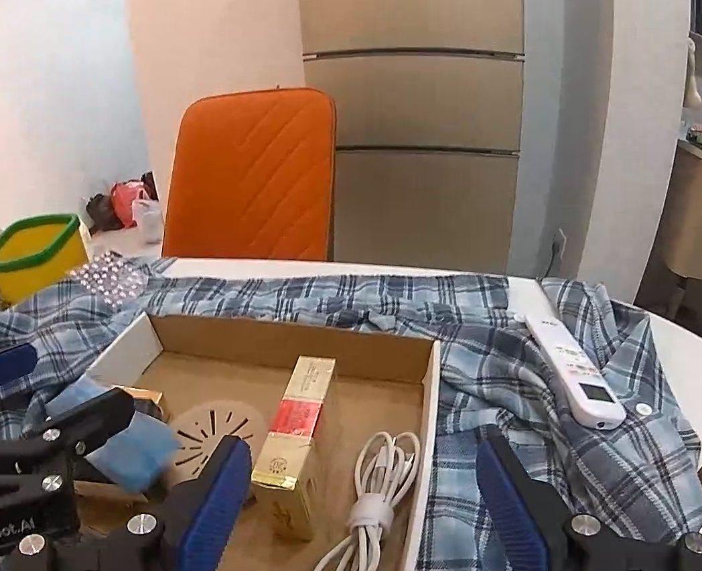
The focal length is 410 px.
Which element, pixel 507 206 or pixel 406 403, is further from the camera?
pixel 507 206

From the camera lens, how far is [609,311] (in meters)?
0.315

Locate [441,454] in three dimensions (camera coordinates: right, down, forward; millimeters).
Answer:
(56, 103, 235)

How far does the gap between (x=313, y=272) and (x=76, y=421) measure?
32.7 cm

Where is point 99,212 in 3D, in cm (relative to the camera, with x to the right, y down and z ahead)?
(-181.2, -57.4, 255.3)

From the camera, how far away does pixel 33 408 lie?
0.248 metres

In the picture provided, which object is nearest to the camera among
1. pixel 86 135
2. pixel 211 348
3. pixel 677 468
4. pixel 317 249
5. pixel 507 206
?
pixel 677 468

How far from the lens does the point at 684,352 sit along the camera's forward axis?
0.289 m

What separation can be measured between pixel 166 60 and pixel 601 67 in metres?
1.563

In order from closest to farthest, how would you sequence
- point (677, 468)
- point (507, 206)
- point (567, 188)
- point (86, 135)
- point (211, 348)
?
point (677, 468) < point (211, 348) < point (507, 206) < point (567, 188) < point (86, 135)

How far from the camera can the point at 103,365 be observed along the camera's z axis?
0.268 metres

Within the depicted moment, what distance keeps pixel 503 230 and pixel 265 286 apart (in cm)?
79.7

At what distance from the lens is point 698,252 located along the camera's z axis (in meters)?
0.956

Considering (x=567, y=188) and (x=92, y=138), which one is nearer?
(x=567, y=188)

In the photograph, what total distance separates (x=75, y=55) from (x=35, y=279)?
2.957m

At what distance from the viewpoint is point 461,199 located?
100.6cm

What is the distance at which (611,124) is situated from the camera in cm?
86.2

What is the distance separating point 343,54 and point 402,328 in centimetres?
79.4

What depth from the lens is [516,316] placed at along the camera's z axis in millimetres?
348

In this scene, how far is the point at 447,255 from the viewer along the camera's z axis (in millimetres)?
1095

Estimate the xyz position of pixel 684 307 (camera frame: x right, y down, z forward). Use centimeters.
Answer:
(152.7, 5.1, 143.5)

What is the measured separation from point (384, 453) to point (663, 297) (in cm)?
179.7
